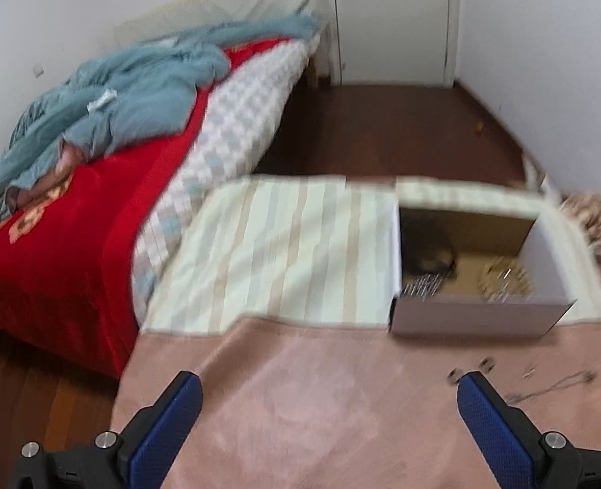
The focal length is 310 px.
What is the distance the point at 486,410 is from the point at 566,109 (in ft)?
4.468

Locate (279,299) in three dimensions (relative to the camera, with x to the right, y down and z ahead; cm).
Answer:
(-2.2, 5.6, 31.8)

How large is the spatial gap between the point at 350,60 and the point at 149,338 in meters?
2.312

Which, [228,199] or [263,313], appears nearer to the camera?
[263,313]

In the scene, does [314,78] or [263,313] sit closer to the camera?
[263,313]

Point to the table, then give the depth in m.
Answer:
[275, 251], 0.381 m

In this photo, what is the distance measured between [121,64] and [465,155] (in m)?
1.499

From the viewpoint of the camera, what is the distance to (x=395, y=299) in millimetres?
246

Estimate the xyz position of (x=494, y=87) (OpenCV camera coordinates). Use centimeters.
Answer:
(109.1, -96.4, 140.4)

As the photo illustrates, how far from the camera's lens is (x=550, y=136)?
96.3 cm

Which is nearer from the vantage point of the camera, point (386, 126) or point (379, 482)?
point (379, 482)

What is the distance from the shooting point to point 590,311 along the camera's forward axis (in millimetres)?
256

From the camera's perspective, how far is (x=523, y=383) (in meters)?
0.226

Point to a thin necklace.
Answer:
(558, 385)

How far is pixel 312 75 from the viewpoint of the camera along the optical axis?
80.30 inches

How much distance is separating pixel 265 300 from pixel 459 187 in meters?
0.336

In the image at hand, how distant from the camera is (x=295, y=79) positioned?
1.125 meters

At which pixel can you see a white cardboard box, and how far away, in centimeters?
[474,314], 24.2 centimeters

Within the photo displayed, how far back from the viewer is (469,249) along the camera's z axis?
0.340 m

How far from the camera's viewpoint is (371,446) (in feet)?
0.717
